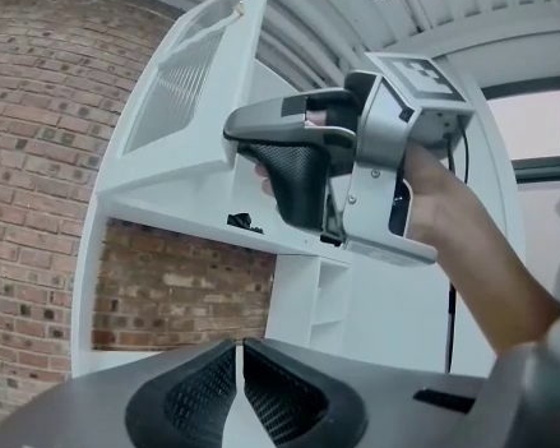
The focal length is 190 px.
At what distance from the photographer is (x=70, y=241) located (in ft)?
1.253

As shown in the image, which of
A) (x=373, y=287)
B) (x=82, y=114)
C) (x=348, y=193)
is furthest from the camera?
(x=373, y=287)

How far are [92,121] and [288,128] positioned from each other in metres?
0.782

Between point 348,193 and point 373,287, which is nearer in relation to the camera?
point 348,193

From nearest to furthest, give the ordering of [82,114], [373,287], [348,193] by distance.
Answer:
1. [348,193]
2. [82,114]
3. [373,287]

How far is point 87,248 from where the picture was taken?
0.237m

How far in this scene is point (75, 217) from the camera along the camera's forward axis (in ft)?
1.317

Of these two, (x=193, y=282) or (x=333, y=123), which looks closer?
(x=333, y=123)

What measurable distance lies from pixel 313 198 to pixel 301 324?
665mm

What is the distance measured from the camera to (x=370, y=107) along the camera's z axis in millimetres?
108

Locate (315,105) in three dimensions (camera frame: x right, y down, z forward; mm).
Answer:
(29, -89, 138)

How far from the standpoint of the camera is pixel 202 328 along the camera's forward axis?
67.5cm

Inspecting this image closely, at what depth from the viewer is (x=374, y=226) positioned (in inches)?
4.53

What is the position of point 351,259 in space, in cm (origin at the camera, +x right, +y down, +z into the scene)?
(35.4, 16.9, 93.7)

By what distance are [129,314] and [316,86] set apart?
2.020 meters

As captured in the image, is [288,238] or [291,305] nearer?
[291,305]

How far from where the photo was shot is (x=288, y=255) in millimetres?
835

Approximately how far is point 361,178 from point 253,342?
0.385 feet

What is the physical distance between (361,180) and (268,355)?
114mm

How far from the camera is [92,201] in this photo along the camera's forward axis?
253mm

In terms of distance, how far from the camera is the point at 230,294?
2.584 ft

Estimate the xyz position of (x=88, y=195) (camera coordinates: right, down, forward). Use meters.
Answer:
(-0.604, -0.113, 0.437)

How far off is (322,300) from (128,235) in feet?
2.992
